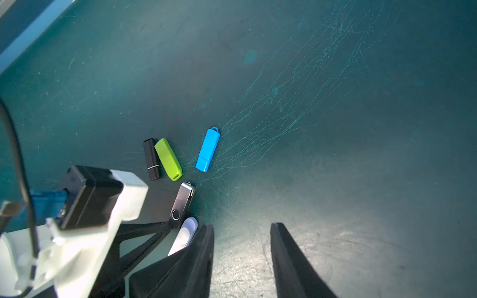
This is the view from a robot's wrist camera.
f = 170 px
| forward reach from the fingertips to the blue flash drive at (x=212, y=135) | 0.138 m |
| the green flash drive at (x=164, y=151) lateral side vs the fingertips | left |
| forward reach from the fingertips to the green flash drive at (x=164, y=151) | 0.146 m |
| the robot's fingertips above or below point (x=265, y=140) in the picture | below |
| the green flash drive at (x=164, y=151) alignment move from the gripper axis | left: 0.106 m; down: 0.029 m |
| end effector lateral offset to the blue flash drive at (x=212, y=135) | left: 0.035 m |
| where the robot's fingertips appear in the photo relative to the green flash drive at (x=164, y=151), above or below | below |
